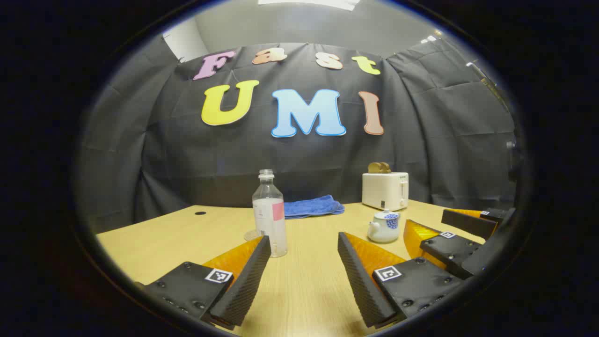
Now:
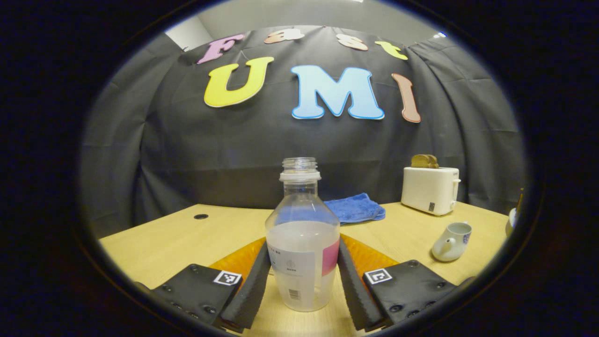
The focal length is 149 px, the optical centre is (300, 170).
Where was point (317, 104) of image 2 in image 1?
[291, 124]
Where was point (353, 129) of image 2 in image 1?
[320, 144]
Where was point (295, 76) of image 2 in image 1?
[275, 99]
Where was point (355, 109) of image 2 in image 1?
[321, 128]
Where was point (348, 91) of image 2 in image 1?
[317, 112]
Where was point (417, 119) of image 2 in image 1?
[379, 131]
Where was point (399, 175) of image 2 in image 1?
[360, 180]
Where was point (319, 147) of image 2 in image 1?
[292, 159]
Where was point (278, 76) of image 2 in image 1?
[262, 99]
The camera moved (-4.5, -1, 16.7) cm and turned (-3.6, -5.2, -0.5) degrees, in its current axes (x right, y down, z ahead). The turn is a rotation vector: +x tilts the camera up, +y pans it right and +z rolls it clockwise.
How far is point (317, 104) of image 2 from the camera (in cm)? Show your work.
Match in image 1: (291, 124)
Lens distortion: too large to triangulate
Depth ~ 52.6 cm
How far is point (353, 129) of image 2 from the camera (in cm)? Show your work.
Match in image 1: (320, 144)
Lens distortion: too large to triangulate
Depth ~ 53.2 cm
